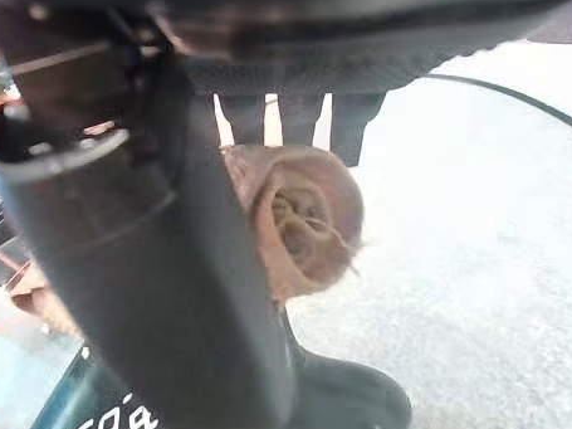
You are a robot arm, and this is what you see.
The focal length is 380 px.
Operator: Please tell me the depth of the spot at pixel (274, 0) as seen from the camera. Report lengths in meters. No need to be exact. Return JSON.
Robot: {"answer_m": 0.05}
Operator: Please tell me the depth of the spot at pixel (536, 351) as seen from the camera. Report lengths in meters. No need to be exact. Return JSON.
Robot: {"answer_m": 0.43}
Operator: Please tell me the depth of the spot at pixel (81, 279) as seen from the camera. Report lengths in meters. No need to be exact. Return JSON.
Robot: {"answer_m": 0.06}
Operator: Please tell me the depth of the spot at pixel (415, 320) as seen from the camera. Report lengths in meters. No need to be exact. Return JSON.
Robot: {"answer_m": 0.52}
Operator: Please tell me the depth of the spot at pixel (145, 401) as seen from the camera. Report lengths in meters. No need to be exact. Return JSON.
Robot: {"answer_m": 0.08}
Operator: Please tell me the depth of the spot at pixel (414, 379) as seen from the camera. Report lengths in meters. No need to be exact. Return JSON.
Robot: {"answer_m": 0.47}
